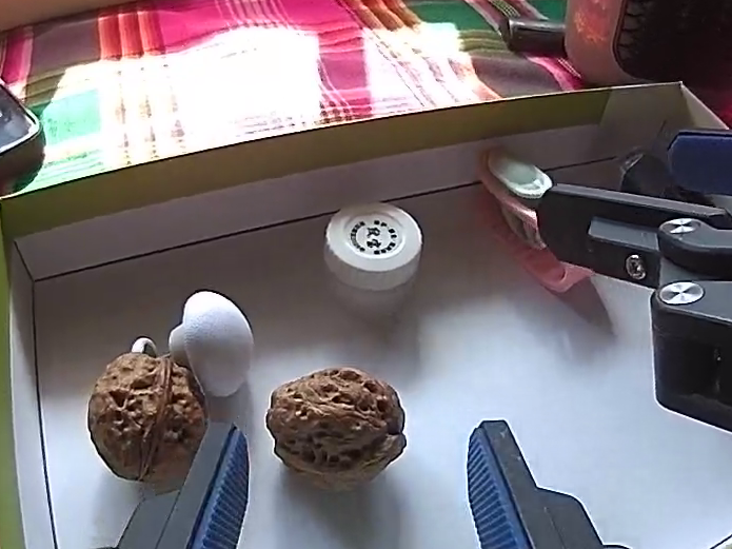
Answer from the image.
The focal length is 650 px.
The white mushroom-shaped knob at pixel (211, 340) is not as close as the white round cap at pixel (375, 240) to which side edge of the photo, right or left? right
Scanning the image column by column from right to left, which do you reach first, the white mushroom-shaped knob at pixel (211, 340) or the white round cap at pixel (375, 240)? the white round cap
Reading the picture as a north-up map, is the white round cap at pixel (375, 240) further south than the white mushroom-shaped knob at pixel (211, 340)? no
